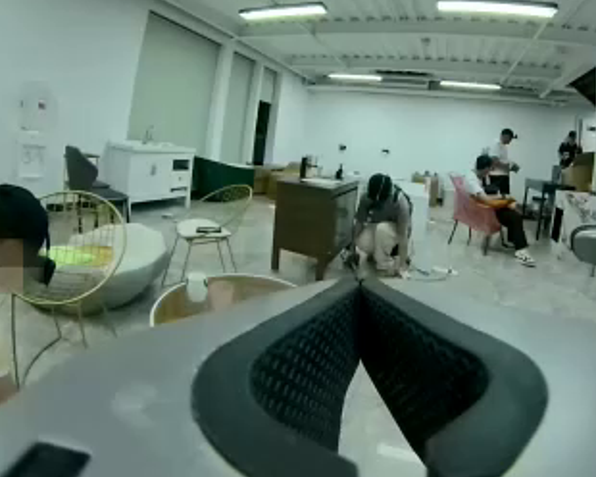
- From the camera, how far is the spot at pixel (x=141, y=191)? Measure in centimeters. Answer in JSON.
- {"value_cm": 324.1}
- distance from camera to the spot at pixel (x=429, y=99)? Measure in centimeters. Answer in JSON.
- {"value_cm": 421.9}
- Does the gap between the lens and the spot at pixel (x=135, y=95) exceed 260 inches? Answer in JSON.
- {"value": false}
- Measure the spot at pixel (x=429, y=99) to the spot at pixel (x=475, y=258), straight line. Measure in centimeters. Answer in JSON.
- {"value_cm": 298.5}
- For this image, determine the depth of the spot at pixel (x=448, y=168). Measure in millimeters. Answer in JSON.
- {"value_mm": 4509}
